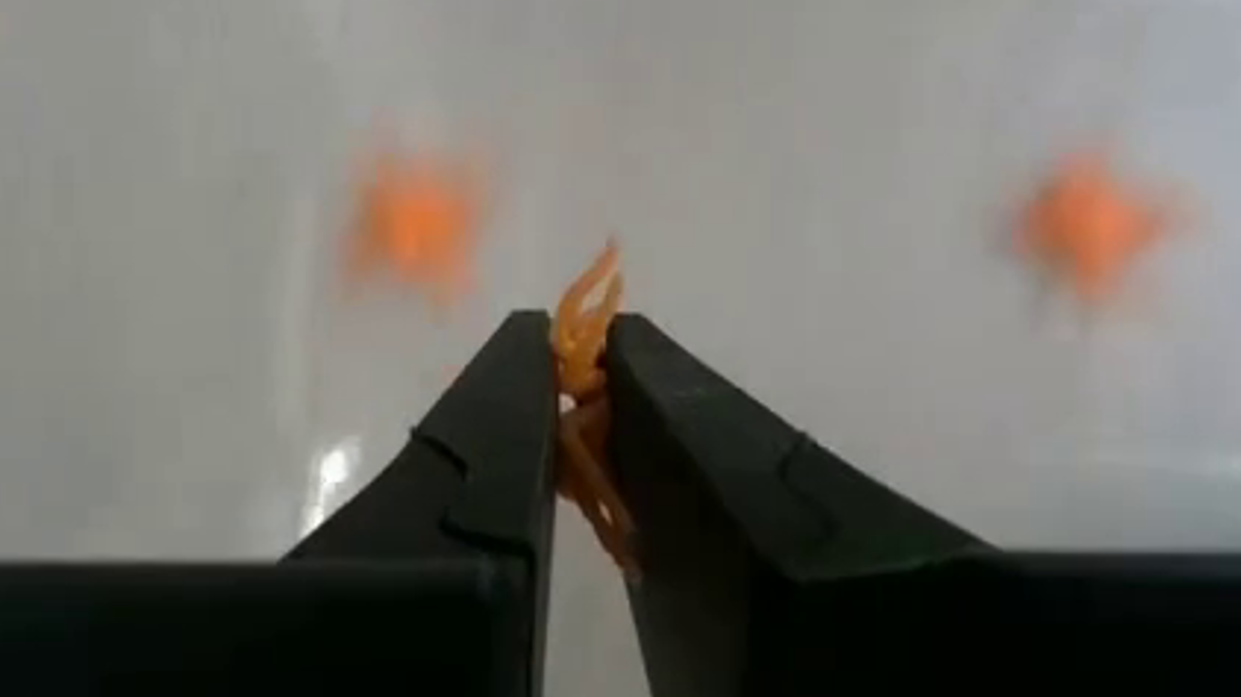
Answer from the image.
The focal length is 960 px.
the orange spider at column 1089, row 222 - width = 0.020 metres
